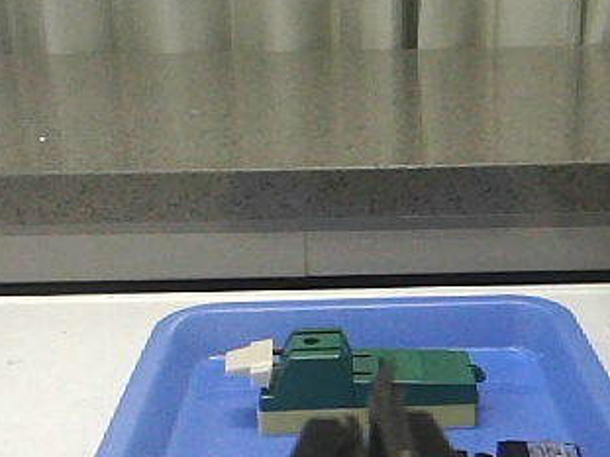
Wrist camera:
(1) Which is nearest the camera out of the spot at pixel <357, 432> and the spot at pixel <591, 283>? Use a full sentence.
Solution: In the comparison between the spot at pixel <357, 432> and the spot at pixel <591, 283>, the closer to the camera is the spot at pixel <357, 432>.
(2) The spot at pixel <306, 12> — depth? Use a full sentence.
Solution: The estimated depth of the spot at pixel <306, 12> from the camera is 1.16 m.
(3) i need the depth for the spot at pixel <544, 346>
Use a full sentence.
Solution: The distance between the lens and the spot at pixel <544, 346> is 0.58 m.
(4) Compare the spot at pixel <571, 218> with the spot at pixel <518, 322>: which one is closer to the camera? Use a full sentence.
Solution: Weighing the spot at pixel <571, 218> against the spot at pixel <518, 322> for camera distance, the nearer is the spot at pixel <518, 322>.
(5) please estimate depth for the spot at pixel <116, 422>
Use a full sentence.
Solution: In camera coordinates, the spot at pixel <116, 422> has a depth of 0.49 m.
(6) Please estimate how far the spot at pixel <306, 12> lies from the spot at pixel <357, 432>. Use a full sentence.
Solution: The estimated distance from the spot at pixel <357, 432> to the spot at pixel <306, 12> is 1.09 m.
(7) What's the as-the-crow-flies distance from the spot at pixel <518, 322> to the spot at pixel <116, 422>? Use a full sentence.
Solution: The spot at pixel <518, 322> and the spot at pixel <116, 422> sit about 0.26 m from each other.
